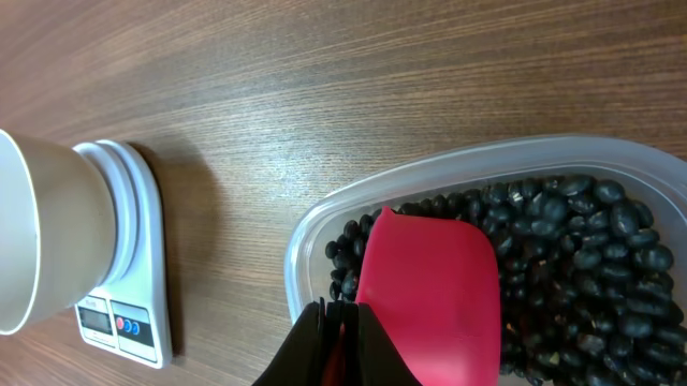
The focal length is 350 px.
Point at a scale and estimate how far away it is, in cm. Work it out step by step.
Position in the image: (122, 317)
Edges: (110, 141), (125, 356)
Size in pixels = sqrt((125 - 110)^2 + (356 - 141)^2) = 216 px
True size: about 21.5 cm
Distance from the camera = focal length * true size / size in pixels = 350 * 21.5 / 216 = 34.8 cm
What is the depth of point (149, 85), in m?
0.338
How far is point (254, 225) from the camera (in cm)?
27.6
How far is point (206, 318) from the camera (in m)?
0.309
